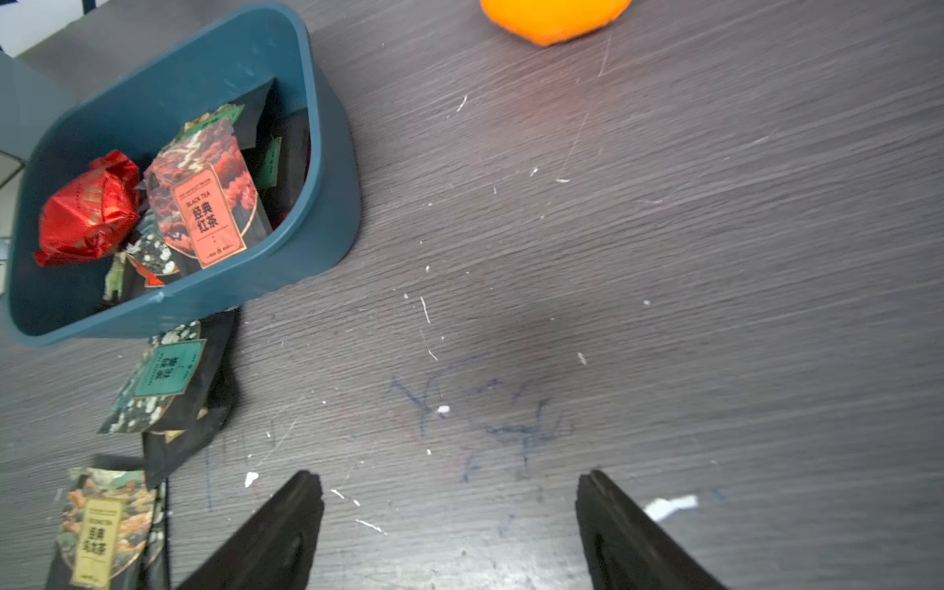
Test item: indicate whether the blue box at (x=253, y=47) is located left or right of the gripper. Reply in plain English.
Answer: Aligning the TCP with the blue box at (x=253, y=47) requires a shift to the left.
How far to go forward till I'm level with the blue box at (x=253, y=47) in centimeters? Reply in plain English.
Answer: In the pointing direction, the distance still to close between the jaws and the blue box at (x=253, y=47) is 20.1 cm.
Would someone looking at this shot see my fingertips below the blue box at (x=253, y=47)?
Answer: Yes.
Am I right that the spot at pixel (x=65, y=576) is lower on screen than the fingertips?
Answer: Yes.
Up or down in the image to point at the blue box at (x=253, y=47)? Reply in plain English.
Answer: To point straight at the blue box at (x=253, y=47), the robot's hand shifts in its camera picture up.
